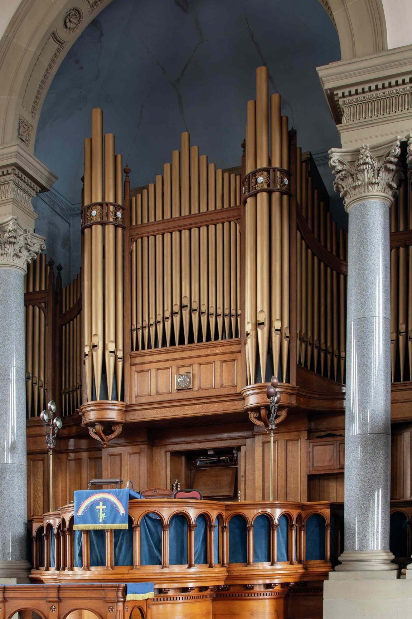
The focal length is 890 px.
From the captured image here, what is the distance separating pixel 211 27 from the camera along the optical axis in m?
12.0

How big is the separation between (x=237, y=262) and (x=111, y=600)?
458 centimetres

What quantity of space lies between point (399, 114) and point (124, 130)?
522 centimetres

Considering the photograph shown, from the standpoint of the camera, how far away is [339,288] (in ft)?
32.6

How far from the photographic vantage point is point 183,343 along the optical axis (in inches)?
388

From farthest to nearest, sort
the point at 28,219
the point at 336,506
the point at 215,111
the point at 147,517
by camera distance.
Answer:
the point at 215,111 > the point at 28,219 > the point at 336,506 > the point at 147,517

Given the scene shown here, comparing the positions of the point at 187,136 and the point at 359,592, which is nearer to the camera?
the point at 359,592

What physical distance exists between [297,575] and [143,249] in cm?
410

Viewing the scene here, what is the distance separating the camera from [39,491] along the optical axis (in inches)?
429

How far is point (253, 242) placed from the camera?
30.8 ft

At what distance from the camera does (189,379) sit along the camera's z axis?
9653 mm

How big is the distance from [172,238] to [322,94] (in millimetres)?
3168

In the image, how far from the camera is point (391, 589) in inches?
297

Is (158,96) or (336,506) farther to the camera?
(158,96)

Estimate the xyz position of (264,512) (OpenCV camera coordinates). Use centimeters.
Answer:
(52, 180, 791)

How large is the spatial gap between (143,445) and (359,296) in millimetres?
3615

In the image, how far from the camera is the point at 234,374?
9482 millimetres

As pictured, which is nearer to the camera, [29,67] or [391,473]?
[391,473]

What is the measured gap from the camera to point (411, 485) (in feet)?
29.0

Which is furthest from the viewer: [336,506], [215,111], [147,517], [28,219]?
[215,111]

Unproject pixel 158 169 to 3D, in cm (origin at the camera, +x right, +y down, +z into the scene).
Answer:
(-67, -198, 1260)

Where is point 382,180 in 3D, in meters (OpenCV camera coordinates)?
(1.66, -1.21, 8.40)

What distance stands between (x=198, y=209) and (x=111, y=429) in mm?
2639
